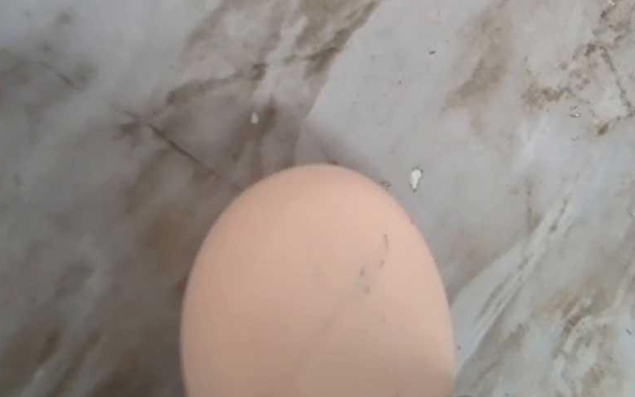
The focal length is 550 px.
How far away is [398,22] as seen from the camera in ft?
0.370

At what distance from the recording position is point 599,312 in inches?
5.51

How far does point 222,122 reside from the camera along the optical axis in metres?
0.102

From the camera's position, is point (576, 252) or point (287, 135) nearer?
point (287, 135)

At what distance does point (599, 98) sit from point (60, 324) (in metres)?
0.127

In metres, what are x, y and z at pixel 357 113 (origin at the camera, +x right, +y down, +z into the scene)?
(0.008, -0.016, 0.111)

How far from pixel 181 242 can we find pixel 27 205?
0.081 feet

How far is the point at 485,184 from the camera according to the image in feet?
0.408

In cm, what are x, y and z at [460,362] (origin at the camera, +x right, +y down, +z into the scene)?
(3.2, 3.3, 12.5)

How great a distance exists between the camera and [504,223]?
0.127m

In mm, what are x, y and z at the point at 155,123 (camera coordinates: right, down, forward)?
(-28, -13, 98)

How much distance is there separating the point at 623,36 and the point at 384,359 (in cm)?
11.1

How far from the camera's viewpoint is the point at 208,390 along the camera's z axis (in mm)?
75

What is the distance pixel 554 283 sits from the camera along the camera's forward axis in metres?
0.134

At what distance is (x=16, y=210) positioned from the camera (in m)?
0.092

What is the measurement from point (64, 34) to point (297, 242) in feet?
0.168

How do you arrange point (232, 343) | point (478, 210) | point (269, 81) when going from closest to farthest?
point (232, 343)
point (269, 81)
point (478, 210)

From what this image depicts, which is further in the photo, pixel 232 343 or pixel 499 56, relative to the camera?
pixel 499 56

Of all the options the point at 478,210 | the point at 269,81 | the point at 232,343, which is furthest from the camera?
the point at 478,210

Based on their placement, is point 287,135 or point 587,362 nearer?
point 287,135

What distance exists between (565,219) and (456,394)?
0.153 ft

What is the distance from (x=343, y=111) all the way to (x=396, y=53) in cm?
1.7

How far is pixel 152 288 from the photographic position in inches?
3.94
